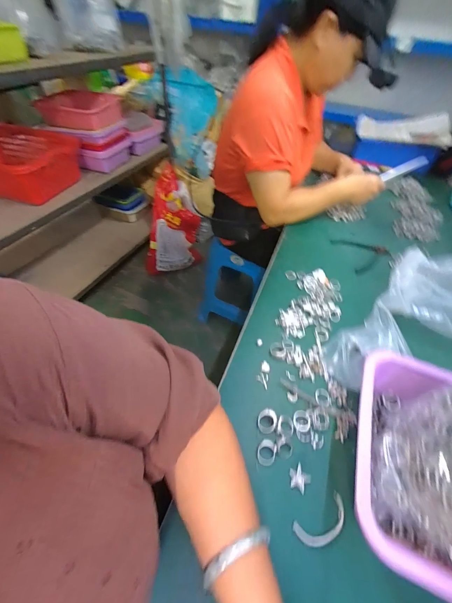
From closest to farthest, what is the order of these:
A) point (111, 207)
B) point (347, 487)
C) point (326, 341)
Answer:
point (347, 487), point (326, 341), point (111, 207)

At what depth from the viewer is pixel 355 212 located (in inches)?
27.67

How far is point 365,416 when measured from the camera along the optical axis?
291mm

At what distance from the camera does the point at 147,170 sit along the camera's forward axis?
1.438m

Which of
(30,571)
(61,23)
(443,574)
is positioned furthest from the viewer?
(61,23)

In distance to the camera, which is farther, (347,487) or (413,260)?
(413,260)

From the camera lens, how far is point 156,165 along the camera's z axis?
1.411 metres

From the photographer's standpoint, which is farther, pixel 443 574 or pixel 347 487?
pixel 347 487

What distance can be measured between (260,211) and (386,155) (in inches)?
26.14

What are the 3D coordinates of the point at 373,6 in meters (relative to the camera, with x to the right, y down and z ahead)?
(0.297, -0.593, 0.499)

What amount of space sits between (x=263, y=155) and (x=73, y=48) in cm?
81.1

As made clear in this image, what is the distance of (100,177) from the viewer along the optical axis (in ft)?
3.541

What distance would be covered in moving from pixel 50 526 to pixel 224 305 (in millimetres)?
1085

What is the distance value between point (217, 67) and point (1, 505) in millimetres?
2904

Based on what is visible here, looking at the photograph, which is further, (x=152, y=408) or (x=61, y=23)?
(x=61, y=23)

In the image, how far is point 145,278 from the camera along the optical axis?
1.516m

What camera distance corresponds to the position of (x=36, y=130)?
94.1 centimetres

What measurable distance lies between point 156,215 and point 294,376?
1333 mm

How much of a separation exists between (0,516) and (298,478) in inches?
11.55

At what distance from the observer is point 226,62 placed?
2115mm

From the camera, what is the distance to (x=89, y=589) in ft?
0.500

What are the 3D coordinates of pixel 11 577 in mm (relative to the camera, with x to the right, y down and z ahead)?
(-109, 140, 126)

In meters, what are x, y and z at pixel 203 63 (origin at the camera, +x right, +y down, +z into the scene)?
(-0.189, -1.955, 2.047)
